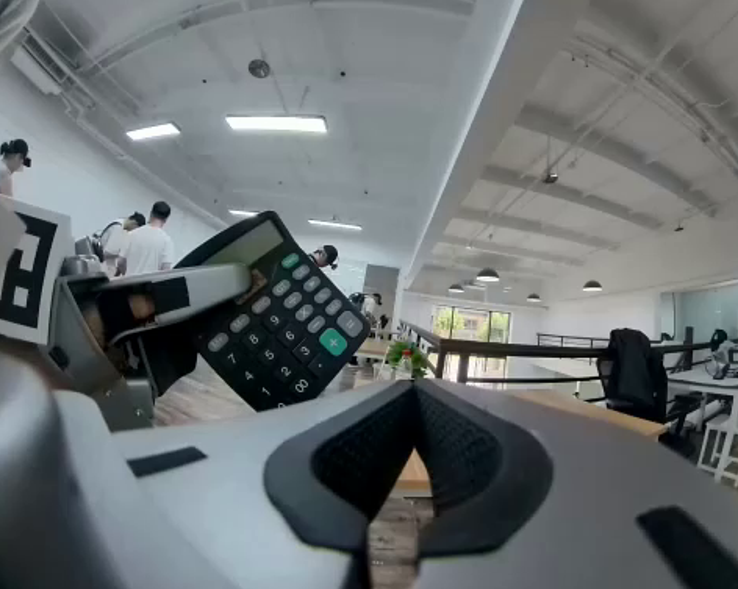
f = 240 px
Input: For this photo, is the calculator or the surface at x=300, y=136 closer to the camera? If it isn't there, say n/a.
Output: I'd say the calculator.
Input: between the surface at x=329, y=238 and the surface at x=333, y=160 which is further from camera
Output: The surface at x=329, y=238 is further.
